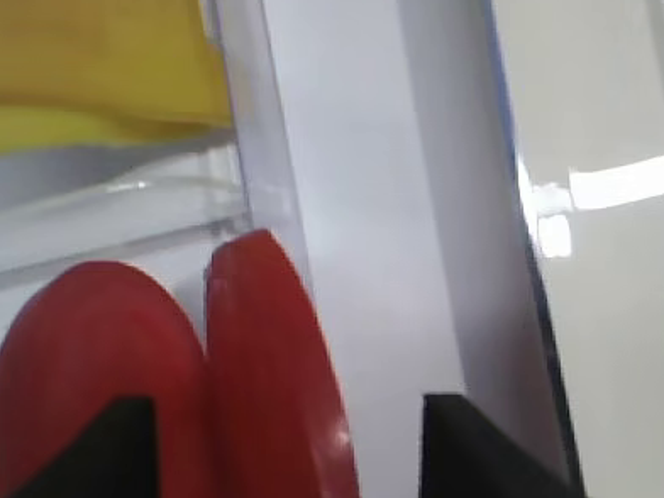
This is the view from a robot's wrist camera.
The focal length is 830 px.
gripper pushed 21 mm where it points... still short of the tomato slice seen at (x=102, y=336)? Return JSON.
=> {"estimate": true}
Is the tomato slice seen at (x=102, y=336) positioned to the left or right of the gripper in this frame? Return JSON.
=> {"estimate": "left"}
